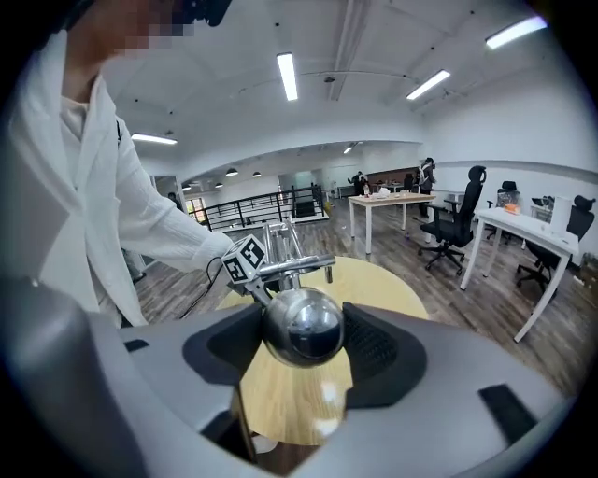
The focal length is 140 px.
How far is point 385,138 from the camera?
3355 mm

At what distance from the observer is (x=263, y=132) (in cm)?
351.8

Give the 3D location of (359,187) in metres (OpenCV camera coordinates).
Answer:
(2.465, -1.992, 5.527)

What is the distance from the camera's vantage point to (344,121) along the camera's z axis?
10.885 ft

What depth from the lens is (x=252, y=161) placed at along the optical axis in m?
5.130

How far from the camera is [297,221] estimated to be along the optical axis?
434.0 cm

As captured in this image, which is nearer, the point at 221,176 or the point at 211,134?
the point at 211,134

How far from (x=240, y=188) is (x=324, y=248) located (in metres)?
4.787

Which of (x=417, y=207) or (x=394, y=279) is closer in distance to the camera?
(x=394, y=279)

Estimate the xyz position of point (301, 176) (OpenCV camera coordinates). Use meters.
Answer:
(0.029, -2.350, 5.513)

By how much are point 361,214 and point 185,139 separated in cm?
638.6

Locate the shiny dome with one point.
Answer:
[302,324]

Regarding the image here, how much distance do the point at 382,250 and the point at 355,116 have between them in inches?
153.47

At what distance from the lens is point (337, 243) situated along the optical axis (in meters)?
2.516

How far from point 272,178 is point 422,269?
17.957ft

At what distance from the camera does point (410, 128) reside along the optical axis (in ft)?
10.156

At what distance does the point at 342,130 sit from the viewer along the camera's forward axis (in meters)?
3.411

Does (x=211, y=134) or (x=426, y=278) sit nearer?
(x=426, y=278)
